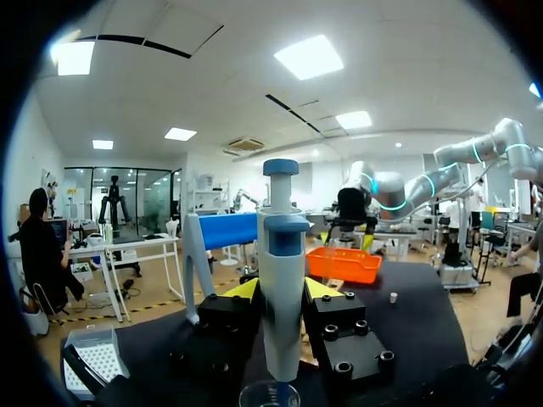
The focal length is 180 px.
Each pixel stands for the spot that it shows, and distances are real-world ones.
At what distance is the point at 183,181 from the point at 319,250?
15.619ft

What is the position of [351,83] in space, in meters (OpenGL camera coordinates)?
(0.940, 1.698, -1.790)

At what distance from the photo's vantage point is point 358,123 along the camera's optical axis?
9.565 ft

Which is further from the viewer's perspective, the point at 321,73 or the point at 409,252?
the point at 409,252

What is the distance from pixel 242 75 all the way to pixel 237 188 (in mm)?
4232

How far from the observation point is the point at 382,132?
10.332 ft

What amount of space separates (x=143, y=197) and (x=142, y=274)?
10.778 ft

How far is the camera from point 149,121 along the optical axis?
7.666 ft

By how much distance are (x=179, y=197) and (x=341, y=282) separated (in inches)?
216.88

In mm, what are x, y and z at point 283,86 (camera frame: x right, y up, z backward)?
(48, 1680, -1991)

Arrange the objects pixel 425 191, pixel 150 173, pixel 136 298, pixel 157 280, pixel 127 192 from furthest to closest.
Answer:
pixel 150 173 → pixel 127 192 → pixel 157 280 → pixel 136 298 → pixel 425 191

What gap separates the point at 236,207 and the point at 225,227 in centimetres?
297.6

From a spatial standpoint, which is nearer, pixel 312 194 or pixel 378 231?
pixel 378 231

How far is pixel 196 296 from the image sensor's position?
1.791 m

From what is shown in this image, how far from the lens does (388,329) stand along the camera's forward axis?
297mm

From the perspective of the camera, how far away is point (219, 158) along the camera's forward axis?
203.02 inches

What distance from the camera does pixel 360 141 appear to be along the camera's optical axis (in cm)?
370.9

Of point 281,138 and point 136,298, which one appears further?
point 281,138

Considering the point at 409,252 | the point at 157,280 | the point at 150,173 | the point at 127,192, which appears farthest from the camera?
the point at 150,173

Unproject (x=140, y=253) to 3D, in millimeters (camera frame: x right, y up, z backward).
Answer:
(-3038, -907, -2974)

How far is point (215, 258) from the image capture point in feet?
11.022

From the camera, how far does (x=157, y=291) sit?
1746 millimetres

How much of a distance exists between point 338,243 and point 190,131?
3844 mm
